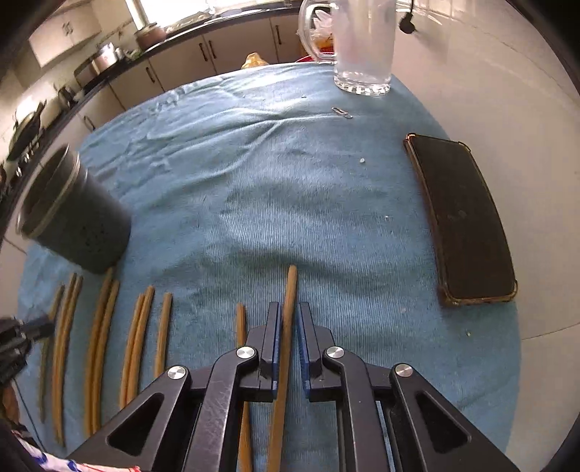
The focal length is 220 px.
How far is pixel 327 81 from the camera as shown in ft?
0.800

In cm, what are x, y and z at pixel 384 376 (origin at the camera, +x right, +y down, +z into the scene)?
(3.3, 4.2, 6.0)

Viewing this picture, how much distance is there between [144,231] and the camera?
16.9 centimetres

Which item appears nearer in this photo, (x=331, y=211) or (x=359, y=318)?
(x=359, y=318)

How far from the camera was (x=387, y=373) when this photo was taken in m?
0.061

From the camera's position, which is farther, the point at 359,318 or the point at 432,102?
the point at 432,102

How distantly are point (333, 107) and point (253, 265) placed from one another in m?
0.197

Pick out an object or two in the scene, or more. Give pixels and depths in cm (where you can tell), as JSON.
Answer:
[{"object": "black phone", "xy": [460, 218], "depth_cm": 12.9}, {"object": "paper clip", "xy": [342, 112], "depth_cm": 20.3}, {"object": "holder", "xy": [73, 218]}, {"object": "clear glass jug", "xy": [358, 43]}]

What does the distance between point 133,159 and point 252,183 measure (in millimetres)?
191

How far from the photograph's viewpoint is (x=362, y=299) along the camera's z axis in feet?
0.413

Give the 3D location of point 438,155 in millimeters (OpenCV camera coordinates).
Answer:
(139, -87, 155)

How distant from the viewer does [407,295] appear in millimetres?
123

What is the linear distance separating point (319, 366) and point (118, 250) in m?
0.189

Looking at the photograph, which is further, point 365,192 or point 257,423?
point 365,192

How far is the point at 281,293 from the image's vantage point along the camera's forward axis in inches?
5.26

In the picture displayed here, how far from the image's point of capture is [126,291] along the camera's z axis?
0.147 m

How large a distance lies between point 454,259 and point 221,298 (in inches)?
6.23

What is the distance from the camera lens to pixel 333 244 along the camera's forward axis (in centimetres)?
14.3
